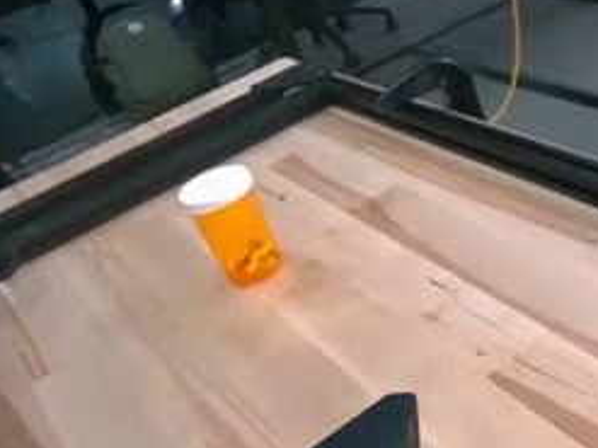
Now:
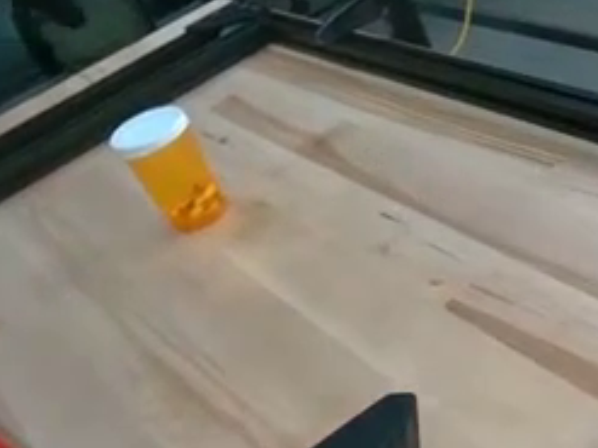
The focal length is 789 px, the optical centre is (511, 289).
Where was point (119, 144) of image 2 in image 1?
[187, 199]
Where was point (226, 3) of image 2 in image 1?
[291, 65]
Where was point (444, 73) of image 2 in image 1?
[497, 147]
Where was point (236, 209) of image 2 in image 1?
[290, 266]
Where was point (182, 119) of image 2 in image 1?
[248, 179]
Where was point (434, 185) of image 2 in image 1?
[483, 256]
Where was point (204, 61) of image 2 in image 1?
[266, 119]
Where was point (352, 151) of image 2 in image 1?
[404, 216]
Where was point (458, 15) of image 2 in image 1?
[504, 78]
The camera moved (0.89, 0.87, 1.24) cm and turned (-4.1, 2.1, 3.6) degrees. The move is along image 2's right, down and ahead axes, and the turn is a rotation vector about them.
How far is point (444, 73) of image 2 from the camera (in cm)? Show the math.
Same point in image 1: (497, 147)
Lens distortion: small
With the camera's turn undone = (497, 147) rotated by (4.1, -2.1, -3.6) degrees = (457, 90)
Disparity in y = 90 − 73 = 17 px
Pixels from centre = 90 − 289 = -199 px
Depth = (focal length × move down − pixels from centre × move ahead) ÷ disparity = (789 × 0.87 − (-199) × 1.24) ÷ 17 = (686.43 − (-246.76)) ÷ 17 = 933.19 ÷ 17 = 54.9 cm
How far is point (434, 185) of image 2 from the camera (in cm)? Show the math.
Same point in image 1: (483, 256)
Lens distortion: small
With the camera's turn undone = (483, 256) rotated by (4.1, -2.1, -3.6) degrees = (450, 202)
Disparity in y = 202 − 185 = 17 px
Pixels from centre = 202 − 289 = -87 px
Depth = (focal length × move down − pixels from centre × move ahead) ÷ disparity = (789 × 0.87 − (-87) × 1.24) ÷ 17 = (686.43 − (-107.88)) ÷ 17 = 794.31 ÷ 17 = 46.7 cm
